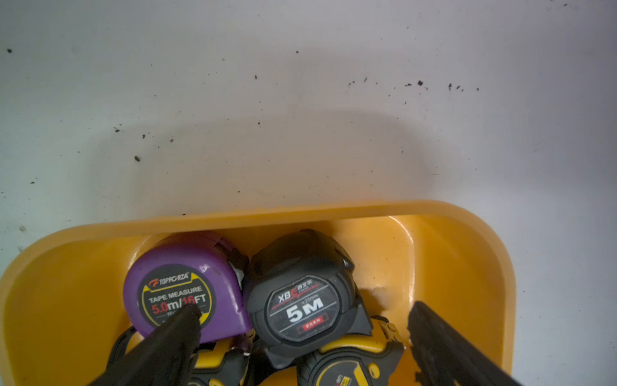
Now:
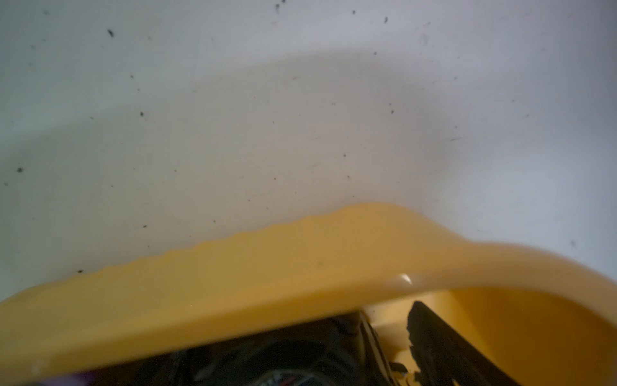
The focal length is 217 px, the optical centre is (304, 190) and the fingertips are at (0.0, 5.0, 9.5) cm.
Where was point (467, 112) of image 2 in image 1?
[444, 160]
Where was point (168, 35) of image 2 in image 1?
[287, 85]
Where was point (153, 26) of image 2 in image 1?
[280, 78]
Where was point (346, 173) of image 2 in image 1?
[370, 182]
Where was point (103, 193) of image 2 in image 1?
[218, 165]
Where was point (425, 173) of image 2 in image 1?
[417, 192]
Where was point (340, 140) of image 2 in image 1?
[370, 162]
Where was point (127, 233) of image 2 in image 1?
[224, 194]
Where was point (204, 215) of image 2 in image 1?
[278, 192]
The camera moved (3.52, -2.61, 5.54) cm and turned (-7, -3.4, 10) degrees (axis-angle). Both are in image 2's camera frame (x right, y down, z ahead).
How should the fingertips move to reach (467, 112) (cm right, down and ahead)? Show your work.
In image 1: (444, 160)
Lens distortion: small, but non-square pixels can throw off triangulation
Depth by eye ≈ 9.0 cm
Right of the camera ≈ 6.7 cm
Down from the camera ≈ -3.0 cm
Offset = (right, down, depth) − fingertips = (6.7, -3.0, 9.0) − (0.0, 5.0, 9.5) = (6.7, -8.0, -0.5) cm
Would the fingertips close on that exact spot? no
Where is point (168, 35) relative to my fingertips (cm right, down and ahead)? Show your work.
In image 1: (287, 85)
Lens distortion: small
Without the rotation = (287, 85) rotated by (7, 3.4, -10) degrees = (278, 55)
Disparity in x = 278 − 168 = 110 px
Pixels from centre = 278 − 304 = -26 px
Depth = (focal length × move right − pixels from centre × move ahead) / disparity = (217 × 3.52 − (-26) × 5.54) / 110 = (763.84 − (-144.04)) / 110 = 907.88 / 110 = 8.3 cm
Right of the camera ≈ -5.2 cm
Down from the camera ≈ -5.6 cm
Offset = (right, down, depth) − fingertips = (-5.2, -5.6, 8.3) − (0.0, 5.0, 9.5) = (-5.2, -10.6, -1.2) cm
Would the fingertips close on that exact spot? no
